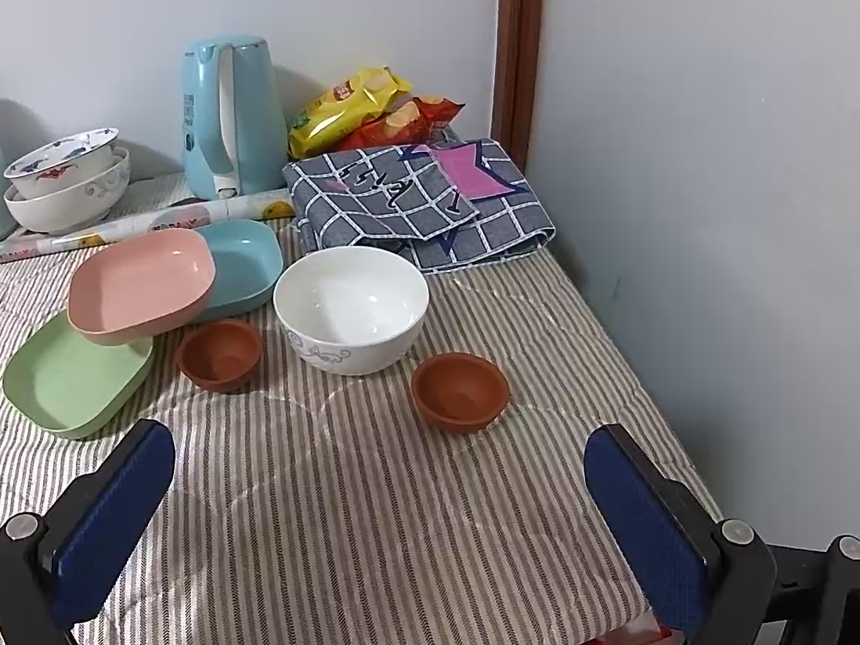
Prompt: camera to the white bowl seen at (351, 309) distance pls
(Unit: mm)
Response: Maybe 422 mm.

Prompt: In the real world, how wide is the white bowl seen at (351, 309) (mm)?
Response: Around 117 mm, I'd say.

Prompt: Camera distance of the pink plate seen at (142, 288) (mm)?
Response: 425 mm, roughly.

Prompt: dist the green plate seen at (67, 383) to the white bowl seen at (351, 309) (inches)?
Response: The distance is about 10.8 in.

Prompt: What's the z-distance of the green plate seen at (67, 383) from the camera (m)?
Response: 0.366 m or so.

